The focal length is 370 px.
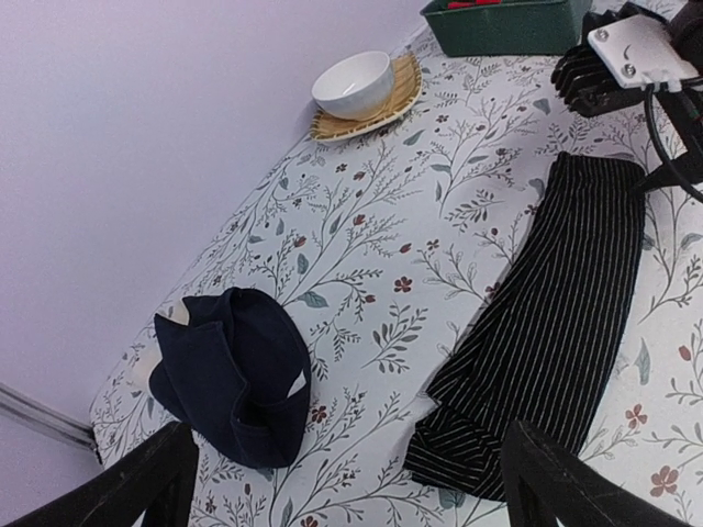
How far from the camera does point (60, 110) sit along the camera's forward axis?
33.7 centimetres

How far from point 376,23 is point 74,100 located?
519mm

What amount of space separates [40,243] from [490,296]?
50.8 centimetres

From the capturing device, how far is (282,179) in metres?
0.527

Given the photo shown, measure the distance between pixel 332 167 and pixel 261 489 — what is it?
1.246 feet

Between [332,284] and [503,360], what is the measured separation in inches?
7.19

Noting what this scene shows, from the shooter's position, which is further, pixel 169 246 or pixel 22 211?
pixel 169 246

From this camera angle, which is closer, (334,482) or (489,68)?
(334,482)

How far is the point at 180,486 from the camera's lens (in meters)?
0.081

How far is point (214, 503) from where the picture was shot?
0.877 ft

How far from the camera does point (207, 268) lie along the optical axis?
490 mm

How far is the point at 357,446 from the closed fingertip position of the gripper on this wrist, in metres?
0.176

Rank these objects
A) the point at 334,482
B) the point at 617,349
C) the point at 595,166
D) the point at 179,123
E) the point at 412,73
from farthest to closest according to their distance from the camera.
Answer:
the point at 412,73 > the point at 179,123 > the point at 595,166 > the point at 334,482 > the point at 617,349

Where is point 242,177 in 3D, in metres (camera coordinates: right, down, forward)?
(-0.158, -0.120, 0.534)

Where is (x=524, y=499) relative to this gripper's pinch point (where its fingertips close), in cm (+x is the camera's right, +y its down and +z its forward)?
(4.6, 1.2, -1.6)

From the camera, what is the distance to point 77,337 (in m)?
0.423

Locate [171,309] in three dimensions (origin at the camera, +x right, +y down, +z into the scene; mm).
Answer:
(-238, 69, 464)

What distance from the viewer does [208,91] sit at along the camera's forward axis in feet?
1.501

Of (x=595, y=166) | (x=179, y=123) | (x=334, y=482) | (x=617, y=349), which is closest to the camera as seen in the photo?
(x=617, y=349)

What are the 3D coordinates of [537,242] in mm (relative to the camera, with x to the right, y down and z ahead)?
(143, -12, 258)

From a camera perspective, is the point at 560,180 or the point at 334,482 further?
the point at 560,180

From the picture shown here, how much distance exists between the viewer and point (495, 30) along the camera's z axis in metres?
0.421

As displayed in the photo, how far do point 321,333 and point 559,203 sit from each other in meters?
0.230

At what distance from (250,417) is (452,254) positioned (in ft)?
0.707

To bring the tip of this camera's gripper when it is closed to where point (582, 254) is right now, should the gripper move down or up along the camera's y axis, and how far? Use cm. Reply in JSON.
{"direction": "up", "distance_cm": 5.5}

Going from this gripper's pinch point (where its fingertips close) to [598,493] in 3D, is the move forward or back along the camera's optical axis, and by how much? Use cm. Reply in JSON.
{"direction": "back", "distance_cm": 4.1}

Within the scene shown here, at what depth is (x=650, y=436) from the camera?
0.155 meters
